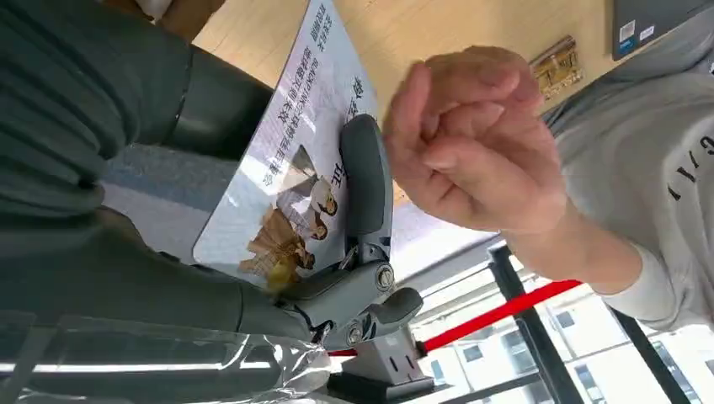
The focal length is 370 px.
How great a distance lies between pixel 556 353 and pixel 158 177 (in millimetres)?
3156

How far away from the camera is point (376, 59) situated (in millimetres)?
374

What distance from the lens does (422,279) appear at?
3647 mm

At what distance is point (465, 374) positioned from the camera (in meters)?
3.561

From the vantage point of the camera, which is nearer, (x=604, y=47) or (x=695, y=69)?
(x=604, y=47)

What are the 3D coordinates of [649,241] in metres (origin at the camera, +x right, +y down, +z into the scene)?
(0.481, 0.060, 0.593)

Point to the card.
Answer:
(290, 161)

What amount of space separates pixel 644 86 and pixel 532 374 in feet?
10.370

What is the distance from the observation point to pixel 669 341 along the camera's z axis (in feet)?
8.827

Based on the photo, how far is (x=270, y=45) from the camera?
0.331 m

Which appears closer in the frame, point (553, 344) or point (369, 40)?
point (369, 40)

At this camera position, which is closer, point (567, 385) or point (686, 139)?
point (686, 139)

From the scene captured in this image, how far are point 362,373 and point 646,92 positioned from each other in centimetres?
103.9

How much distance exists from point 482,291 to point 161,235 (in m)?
3.015

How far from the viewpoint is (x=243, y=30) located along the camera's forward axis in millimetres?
312

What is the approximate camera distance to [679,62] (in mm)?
696

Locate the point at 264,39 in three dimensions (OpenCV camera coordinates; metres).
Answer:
(-0.083, -0.148, 0.324)

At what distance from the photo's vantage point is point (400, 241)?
2826 mm
